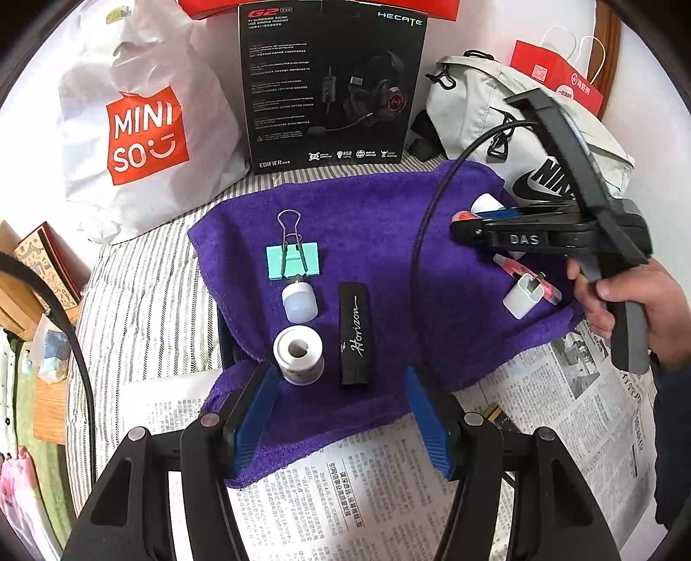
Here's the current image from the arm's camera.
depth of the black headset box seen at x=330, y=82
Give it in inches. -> 8.8 in.
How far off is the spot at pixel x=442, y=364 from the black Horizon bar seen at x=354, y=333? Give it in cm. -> 6.8 cm.
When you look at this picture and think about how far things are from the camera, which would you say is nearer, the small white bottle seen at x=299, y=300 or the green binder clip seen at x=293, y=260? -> The small white bottle.
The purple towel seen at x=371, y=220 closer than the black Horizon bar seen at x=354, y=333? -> No.
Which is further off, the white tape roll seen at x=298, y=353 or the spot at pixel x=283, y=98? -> The spot at pixel x=283, y=98.
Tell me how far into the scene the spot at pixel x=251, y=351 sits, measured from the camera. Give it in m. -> 0.155 m.
